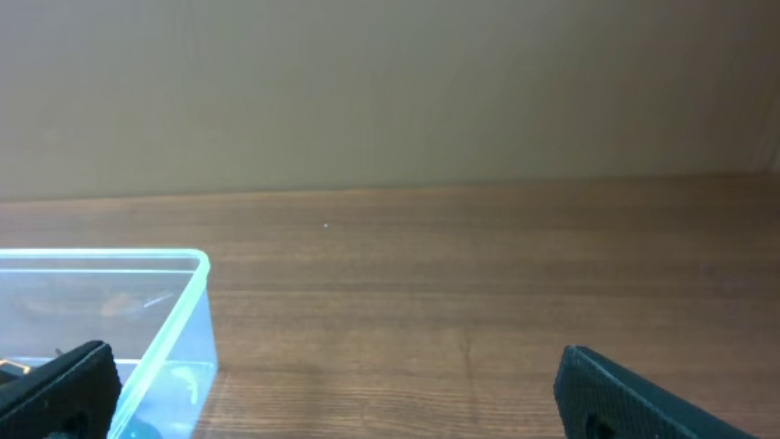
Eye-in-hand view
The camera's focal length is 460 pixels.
Relative to my gripper, is the container at column 17, row 305 on the left or the right? Reply in plain English.
Measured against the claw, the container at column 17, row 305 lies left.
Given the gripper's current pointing direction, how far ahead of the fingertips is the container at column 17, row 305 (inches)? Reply in plain English.
The container at column 17, row 305 lies ahead of the gripper tips, along the gripper axis, by 8.1 inches.
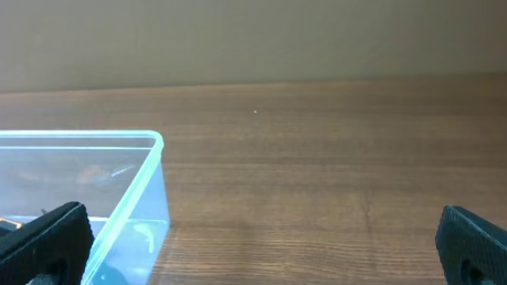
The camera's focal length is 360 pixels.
Relative to my gripper, is the container at column 1, row 173 on the left or the right? Reply in plain English.
Measured against the claw, the container at column 1, row 173 lies left.
Given the gripper's current pointing direction, how far ahead of the fingertips is the container at column 1, row 173 (inches)? Reply in plain English.
The container at column 1, row 173 lies ahead of the gripper tips, along the gripper axis, by 8.1 inches.
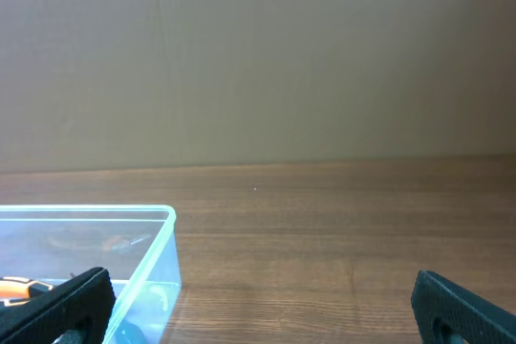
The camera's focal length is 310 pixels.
Relative to my gripper, is the container at column 42, row 243 on the left or the right? Reply in plain English.
Measured against the claw, the container at column 42, row 243 lies left.
Given the gripper's current pointing direction, how far ahead of the fingertips is the container at column 42, row 243 (inches)? Reply in plain English.
The container at column 42, row 243 lies ahead of the gripper tips, along the gripper axis, by 8.1 inches.
